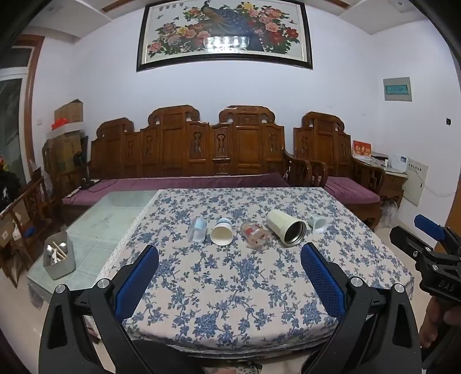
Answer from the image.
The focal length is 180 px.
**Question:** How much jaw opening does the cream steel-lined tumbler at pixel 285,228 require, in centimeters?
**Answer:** Looks like 8 cm.

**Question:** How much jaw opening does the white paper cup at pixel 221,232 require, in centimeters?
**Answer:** Looks like 7 cm.

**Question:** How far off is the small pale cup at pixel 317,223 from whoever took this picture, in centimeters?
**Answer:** Somewhere near 58 cm.

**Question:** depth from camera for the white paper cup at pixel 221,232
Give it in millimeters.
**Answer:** It's about 537 mm away.

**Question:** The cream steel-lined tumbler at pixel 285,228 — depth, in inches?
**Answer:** That's 20 in.

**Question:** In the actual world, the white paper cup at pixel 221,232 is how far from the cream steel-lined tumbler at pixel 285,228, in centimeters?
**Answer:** The distance is about 20 cm.

